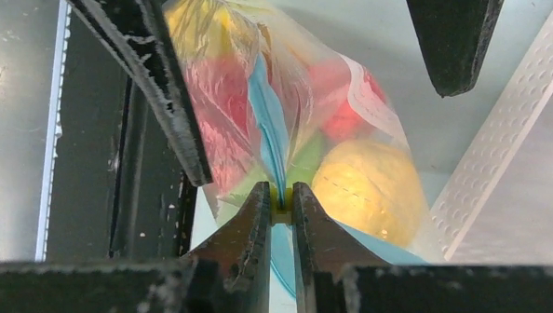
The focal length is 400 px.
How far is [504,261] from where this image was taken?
0.386 m

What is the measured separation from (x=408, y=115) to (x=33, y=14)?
0.354m

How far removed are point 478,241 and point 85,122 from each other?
38.7cm

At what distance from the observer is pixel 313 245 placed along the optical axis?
0.086 metres

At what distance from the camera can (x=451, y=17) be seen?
0.109 metres

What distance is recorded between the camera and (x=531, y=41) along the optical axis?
1.204 ft

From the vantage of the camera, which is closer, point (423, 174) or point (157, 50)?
point (157, 50)

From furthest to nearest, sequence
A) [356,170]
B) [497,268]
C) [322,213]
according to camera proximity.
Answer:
[356,170] → [322,213] → [497,268]

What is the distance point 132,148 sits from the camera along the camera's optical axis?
0.371 metres

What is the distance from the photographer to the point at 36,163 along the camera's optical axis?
1.219 ft

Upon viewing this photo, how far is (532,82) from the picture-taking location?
32.7 centimetres

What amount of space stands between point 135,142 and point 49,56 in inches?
4.28

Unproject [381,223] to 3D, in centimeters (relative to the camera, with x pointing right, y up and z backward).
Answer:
(5.8, -3.7, -22.1)

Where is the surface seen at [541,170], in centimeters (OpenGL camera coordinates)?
(25.5, -1.3, -37.7)

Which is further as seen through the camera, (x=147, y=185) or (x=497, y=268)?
(x=147, y=185)

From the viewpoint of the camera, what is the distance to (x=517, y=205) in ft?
1.248

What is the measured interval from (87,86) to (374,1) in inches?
10.77
